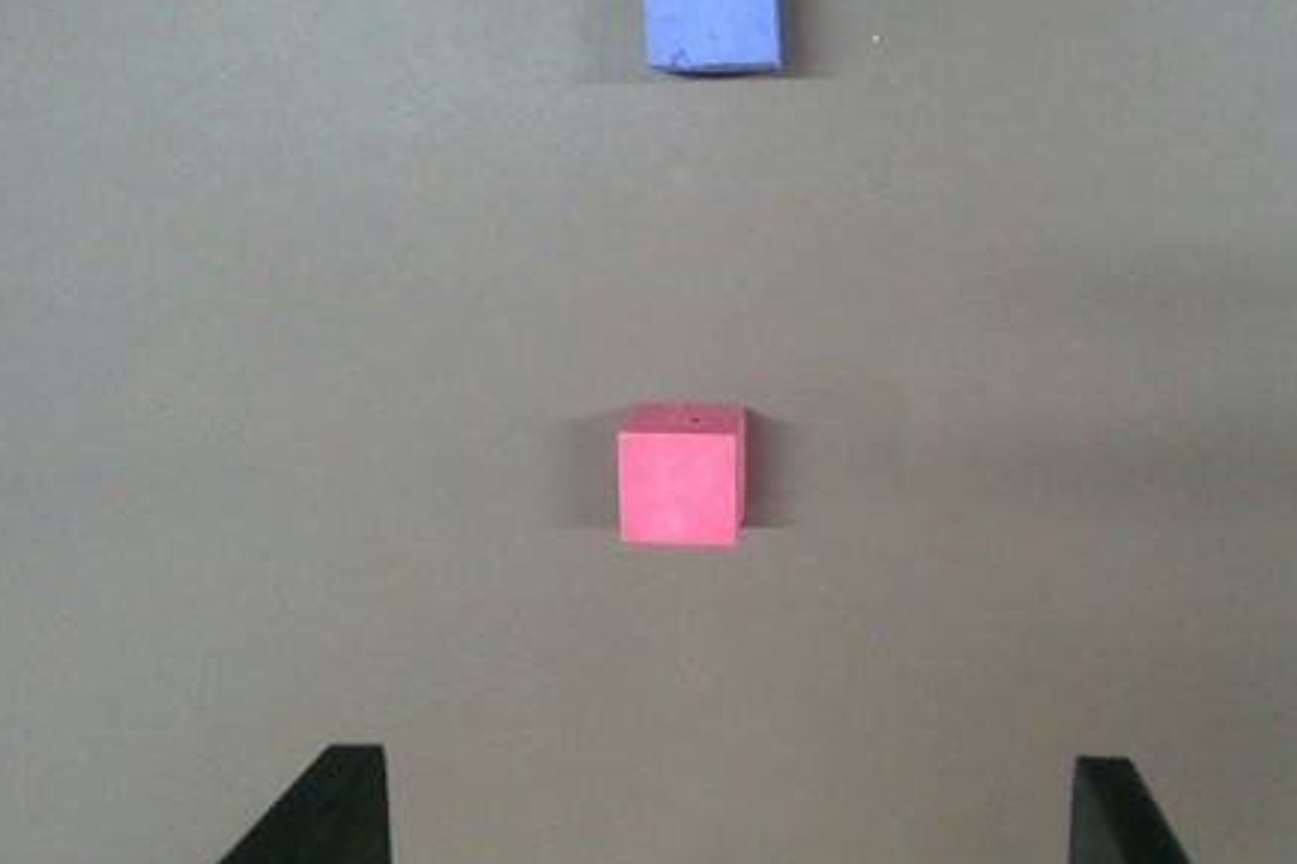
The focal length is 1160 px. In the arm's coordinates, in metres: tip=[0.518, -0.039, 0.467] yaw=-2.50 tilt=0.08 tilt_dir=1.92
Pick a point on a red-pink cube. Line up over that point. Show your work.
Red-pink cube: at (679, 452)
Spot straight below the gripper: (807, 351)
Gap right in the image ~ -0.064 m
Gap up in the image ~ -0.042 m
Image right, in the arm's axes = (cos(yaw), sin(yaw)) = (cos(-2.50), sin(-2.50)) = (-0.801, -0.598)
Image up, in the arm's axes = (-sin(yaw), cos(yaw)) = (0.598, -0.801)
Move = gap right * image right + gap up * image up = -0.064 * (-0.801, -0.598) + (-0.042) * (0.598, -0.801) = (0.026, 0.072) m
Goal = tip + move = (0.518, -0.039) + (0.026, 0.072) = (0.544, 0.033) m
Length of the move = sqrt(0.026**2 + 0.072**2) = 0.077 m
Lined up before moving (within 0.02 m)? 0.077 >= 0.02, so no
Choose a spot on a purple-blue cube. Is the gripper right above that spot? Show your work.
Purple-blue cube: at (712, 13)
Spot straight below the gripper: (807, 351)
Gap right in the image ~ -0.040 m
Gap up in the image ~ 0.169 m
Image right, in the arm's axes = (cos(yaw), sin(yaw)) = (cos(-2.50), sin(-2.50)) = (-0.801, -0.598)
Image up, in the arm's axes = (-sin(yaw), cos(yaw)) = (0.598, -0.801)
Move = gap right * image right + gap up * image up = -0.040 * (-0.801, -0.598) + 0.169 * (0.598, -0.801) = (0.133, -0.111) m
Goal = tip + move = (0.518, -0.039) + (0.133, -0.111) = (0.651, -0.150) m
Length of the move = sqrt(0.133**2 + (-0.111)**2) = 0.173 m
Lined up (within 0.02 m)? 0.173 >= 0.02, so no
